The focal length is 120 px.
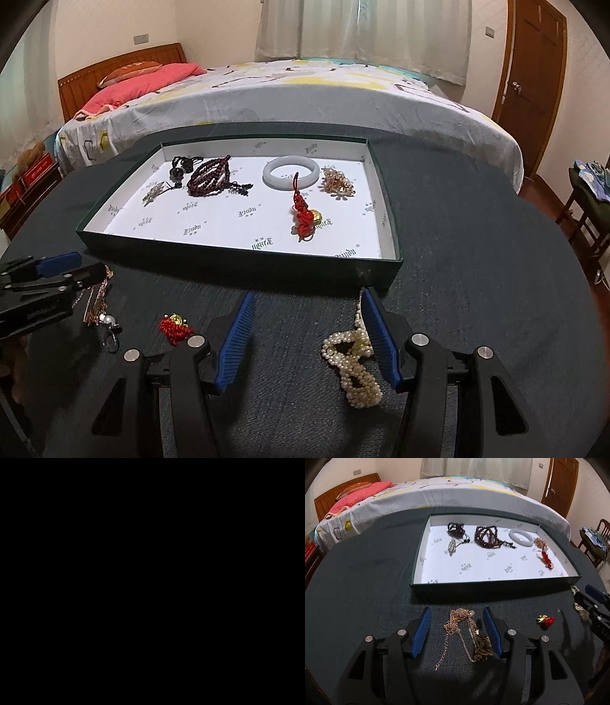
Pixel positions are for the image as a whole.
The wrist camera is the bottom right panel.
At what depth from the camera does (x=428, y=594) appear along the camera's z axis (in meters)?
0.14

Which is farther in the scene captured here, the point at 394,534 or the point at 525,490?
the point at 525,490

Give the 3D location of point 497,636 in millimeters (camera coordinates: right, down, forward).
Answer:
(28, 40, 74)

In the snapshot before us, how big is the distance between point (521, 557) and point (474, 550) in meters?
0.10

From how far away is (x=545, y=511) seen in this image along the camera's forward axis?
0.38 metres

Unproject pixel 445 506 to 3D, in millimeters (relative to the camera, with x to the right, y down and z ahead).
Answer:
(-51, -303, 409)

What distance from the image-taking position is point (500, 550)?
212 mm

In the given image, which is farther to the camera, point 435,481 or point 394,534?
point 435,481

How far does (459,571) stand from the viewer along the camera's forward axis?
175mm

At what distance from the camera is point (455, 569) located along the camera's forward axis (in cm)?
17.7

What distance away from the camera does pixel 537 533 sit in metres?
0.28

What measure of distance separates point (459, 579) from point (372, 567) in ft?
0.54

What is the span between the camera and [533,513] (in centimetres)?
40.2

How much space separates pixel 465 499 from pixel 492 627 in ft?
1.62

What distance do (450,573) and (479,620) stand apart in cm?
8.0

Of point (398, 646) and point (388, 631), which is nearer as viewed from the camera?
point (398, 646)

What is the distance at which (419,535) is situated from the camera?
0.786ft

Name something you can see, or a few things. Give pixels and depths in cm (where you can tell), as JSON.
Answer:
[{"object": "gold chain necklace", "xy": [467, 635]}, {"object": "dark tabletop", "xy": [362, 576], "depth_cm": 16.4}, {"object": "red knot charm", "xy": [545, 621], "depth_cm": 11.7}]
